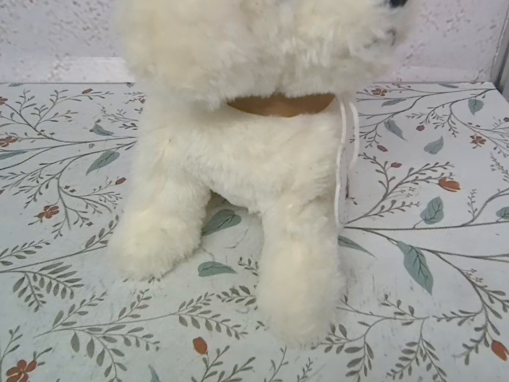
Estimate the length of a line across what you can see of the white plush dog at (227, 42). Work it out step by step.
Physical span: about 9.7 cm
Edge pixels: (118, 11), (369, 83)
Apparent span = sqrt((369 - 118)^2 + (83 - 11)^2) = 261 px
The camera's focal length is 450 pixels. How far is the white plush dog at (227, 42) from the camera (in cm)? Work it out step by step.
Distance = focal length * physical span / apparent span = 450 * 9.7 / 261 = 16.7 cm
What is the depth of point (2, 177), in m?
0.335
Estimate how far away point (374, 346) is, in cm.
23.4
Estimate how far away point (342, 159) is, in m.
0.221
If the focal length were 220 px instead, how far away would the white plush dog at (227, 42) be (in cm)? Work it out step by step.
Distance = focal length * physical span / apparent span = 220 * 9.7 / 261 = 8.2 cm
